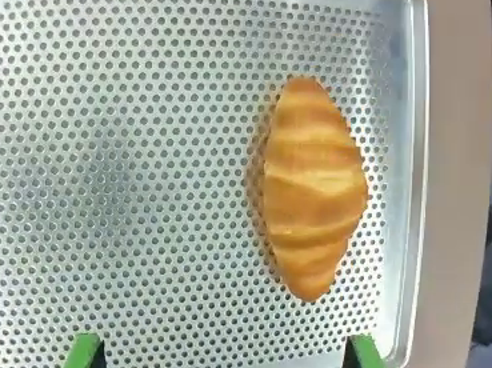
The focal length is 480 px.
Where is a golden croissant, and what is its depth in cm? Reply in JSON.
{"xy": [316, 186], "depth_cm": 27.8}
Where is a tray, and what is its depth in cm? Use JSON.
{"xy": [55, 116], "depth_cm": 27.9}
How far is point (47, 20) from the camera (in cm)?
26.6
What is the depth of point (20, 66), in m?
0.27
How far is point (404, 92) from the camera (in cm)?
33.4
